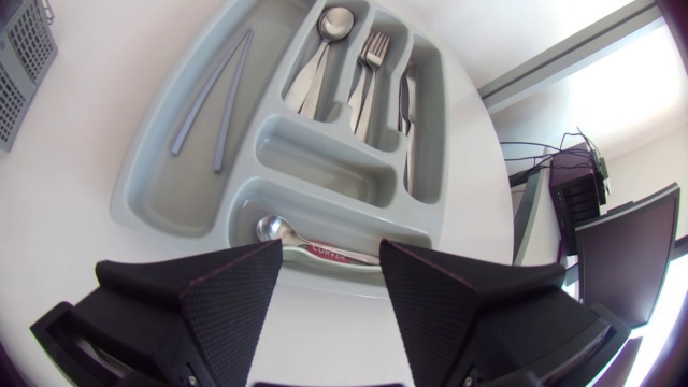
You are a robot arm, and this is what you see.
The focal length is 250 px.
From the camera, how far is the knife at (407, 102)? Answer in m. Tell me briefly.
Close to 0.311 m.

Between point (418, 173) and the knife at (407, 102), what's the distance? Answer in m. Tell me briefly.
Best guess: 0.107 m.

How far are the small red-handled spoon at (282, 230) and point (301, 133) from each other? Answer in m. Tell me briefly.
Estimated: 0.080 m.

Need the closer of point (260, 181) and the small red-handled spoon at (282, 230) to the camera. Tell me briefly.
Going with point (260, 181).

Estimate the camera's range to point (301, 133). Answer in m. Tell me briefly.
Close to 0.193 m.

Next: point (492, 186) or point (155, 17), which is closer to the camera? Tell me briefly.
Point (155, 17) is in front.

